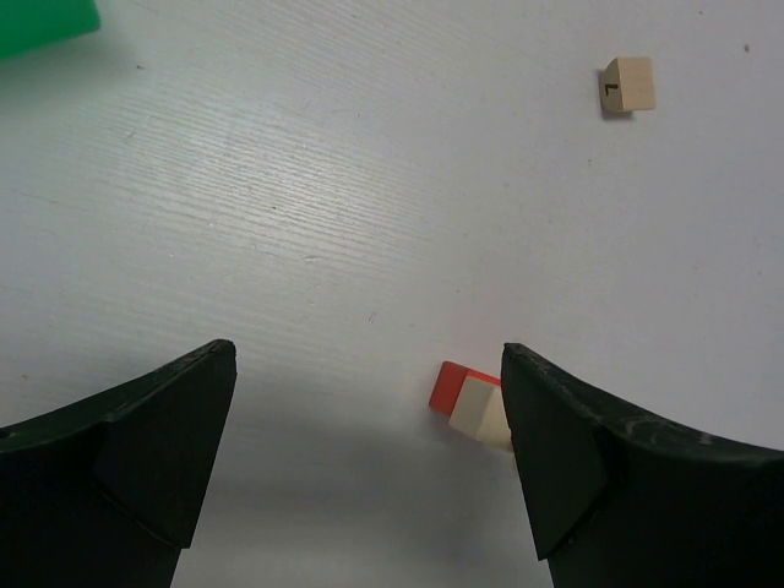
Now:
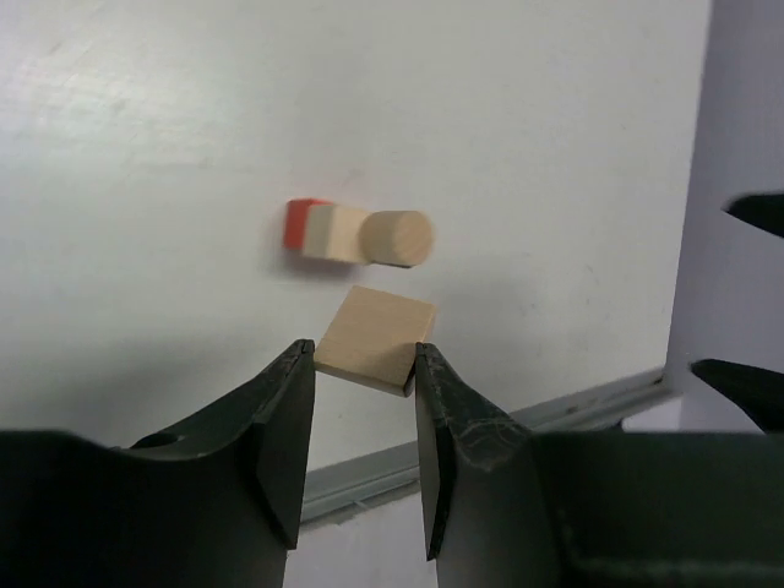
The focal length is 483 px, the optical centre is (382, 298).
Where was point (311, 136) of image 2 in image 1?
[478, 301]
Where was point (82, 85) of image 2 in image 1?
[285, 243]
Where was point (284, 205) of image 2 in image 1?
[438, 364]
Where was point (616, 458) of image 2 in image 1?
on the gripper
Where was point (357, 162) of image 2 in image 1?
[520, 330]
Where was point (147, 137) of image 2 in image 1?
[327, 290]
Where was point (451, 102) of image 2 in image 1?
[630, 277]
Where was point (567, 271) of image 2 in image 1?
hidden
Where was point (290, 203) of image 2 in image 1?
[444, 364]
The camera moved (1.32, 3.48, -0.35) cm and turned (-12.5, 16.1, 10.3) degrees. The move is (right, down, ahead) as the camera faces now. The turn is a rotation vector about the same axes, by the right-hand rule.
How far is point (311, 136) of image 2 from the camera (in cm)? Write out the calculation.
Match in image 1: (478, 301)
Lens distortion: small
Without the rotation = (478, 301) rotated by (12.5, -16.1, -10.3) degrees = (331, 189)
Parallax in y = 189 - 136 = 53 px
Pixels from centre = 189 - 298 = -109 px
Depth = (focal length * move down - pixels from centre * move ahead) / parallax = (483 * 3.48 - (-109) * (-0.35)) / 53 = (1680.84 - 38.15) / 53 = 1642.69 / 53 = 31.0 cm
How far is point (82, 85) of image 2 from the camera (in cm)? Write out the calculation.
Match in image 1: (285, 243)
Lens distortion: small
Without the rotation = (285, 243) rotated by (12.5, -16.1, -10.3) degrees = (101, 154)
Parallax in y = 154 - 85 = 69 px
Pixels from centre = 154 - 298 = -144 px
Depth = (focal length * move down - pixels from centre * move ahead) / parallax = (483 * 3.48 - (-144) * (-0.35)) / 69 = (1680.84 - 50.4) / 69 = 1630.44 / 69 = 23.6 cm
